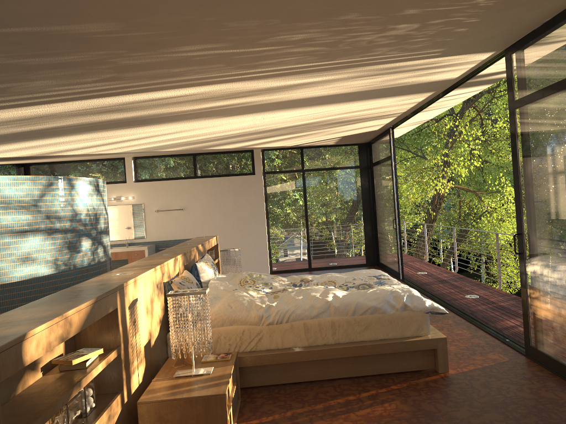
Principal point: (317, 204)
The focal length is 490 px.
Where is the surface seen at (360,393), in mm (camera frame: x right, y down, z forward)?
(298, 1323, 3412)

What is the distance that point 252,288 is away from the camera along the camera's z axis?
4.19 meters

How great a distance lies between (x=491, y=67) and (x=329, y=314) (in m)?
2.77

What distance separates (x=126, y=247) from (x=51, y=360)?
7302mm

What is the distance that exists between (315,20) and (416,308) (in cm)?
237

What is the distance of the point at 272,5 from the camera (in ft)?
6.61

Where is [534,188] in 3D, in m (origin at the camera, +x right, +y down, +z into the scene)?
(1.62, -0.12, 3.64)

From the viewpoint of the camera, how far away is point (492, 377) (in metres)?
3.55

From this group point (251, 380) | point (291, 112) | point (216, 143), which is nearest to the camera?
point (251, 380)

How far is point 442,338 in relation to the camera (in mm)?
3704

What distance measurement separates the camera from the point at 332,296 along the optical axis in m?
3.92

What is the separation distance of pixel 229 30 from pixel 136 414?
2205 millimetres

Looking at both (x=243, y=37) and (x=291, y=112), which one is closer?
(x=243, y=37)

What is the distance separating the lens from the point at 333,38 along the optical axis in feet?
8.65

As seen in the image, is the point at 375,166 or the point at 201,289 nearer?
the point at 201,289

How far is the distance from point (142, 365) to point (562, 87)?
3216 mm

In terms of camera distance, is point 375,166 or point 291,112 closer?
point 291,112

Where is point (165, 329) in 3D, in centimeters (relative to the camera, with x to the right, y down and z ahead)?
(-113, 94, 365)

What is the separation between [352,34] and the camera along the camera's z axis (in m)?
2.64

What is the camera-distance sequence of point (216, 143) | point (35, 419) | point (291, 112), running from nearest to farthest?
point (35, 419) < point (291, 112) < point (216, 143)

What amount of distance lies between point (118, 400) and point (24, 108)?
5.36 ft

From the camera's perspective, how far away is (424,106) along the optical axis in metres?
6.18

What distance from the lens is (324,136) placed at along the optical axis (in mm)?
7051
